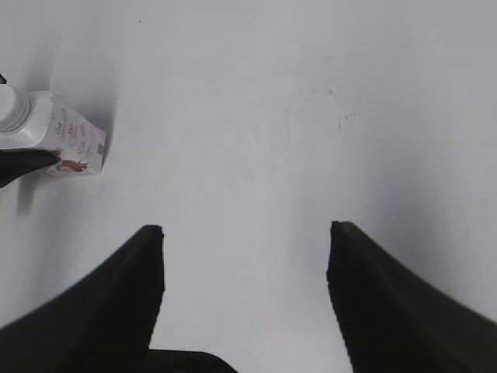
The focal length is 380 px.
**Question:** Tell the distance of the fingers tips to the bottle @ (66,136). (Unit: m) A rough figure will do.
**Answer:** 0.30

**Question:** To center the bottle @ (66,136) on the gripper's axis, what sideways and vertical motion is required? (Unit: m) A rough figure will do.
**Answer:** left: 0.17; down: 0.05

